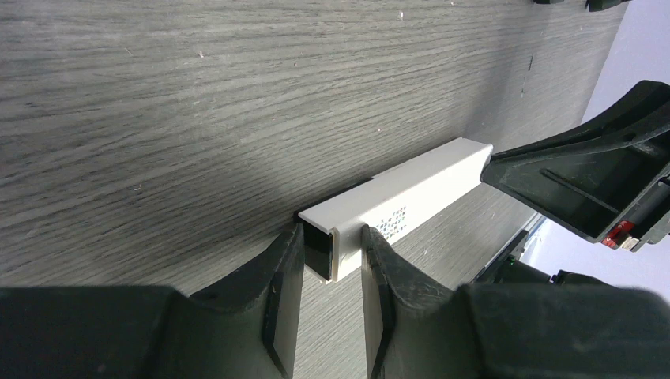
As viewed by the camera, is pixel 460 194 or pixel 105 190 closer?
pixel 105 190

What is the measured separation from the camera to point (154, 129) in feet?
0.313

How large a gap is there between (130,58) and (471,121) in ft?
0.740

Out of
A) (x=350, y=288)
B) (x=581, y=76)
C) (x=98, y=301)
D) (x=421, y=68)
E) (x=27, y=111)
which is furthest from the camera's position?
(x=581, y=76)

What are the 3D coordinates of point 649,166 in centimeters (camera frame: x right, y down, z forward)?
(18.4, -1.4, 19.8)

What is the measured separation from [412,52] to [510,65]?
0.143 meters

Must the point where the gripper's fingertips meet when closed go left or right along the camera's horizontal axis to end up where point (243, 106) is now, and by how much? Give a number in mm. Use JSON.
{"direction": "left", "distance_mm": 27}

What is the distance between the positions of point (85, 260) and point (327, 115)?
9.6cm

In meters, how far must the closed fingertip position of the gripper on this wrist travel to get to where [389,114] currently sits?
0.069

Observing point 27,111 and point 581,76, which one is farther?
point 581,76

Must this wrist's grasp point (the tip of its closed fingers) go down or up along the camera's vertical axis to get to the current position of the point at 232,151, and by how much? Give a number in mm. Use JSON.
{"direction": "up", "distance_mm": 31}

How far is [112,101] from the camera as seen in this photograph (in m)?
0.086

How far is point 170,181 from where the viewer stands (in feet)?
0.343

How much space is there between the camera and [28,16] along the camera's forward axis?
7.0cm

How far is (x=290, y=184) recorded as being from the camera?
0.142 m

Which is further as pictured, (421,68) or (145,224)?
(421,68)

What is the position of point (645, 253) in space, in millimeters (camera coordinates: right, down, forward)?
(581, 117, 631)

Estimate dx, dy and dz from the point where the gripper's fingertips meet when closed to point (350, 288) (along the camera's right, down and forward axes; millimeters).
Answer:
(13, 43, 62)

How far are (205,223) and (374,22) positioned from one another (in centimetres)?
10.5

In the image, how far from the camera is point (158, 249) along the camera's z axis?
4.31 inches

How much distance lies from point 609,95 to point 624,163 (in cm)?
49.4

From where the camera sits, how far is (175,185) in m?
0.106

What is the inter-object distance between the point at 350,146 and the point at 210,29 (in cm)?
8.1

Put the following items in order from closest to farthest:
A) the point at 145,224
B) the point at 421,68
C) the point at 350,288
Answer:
the point at 145,224
the point at 421,68
the point at 350,288

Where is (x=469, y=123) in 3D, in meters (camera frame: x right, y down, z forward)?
(0.099, -0.049, 0.249)

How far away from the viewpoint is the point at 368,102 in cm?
15.8

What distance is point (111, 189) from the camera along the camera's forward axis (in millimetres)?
93
